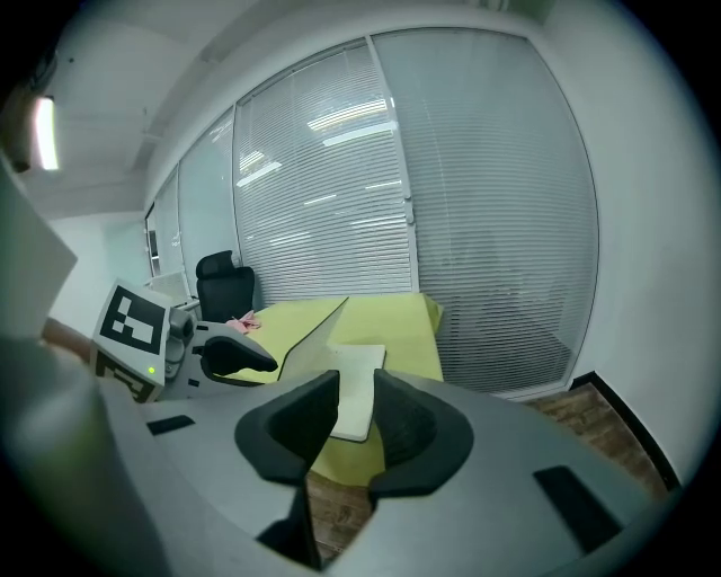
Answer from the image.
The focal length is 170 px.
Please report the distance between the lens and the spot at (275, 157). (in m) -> About 0.775 metres
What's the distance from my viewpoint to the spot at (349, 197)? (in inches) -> About 28.7 inches
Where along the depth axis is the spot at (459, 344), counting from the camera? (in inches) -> About 29.7 inches
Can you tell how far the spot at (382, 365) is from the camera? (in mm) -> About 287 millimetres
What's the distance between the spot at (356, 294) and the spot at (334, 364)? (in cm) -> About 53.2 centimetres
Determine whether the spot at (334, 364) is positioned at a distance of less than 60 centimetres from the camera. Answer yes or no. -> Yes
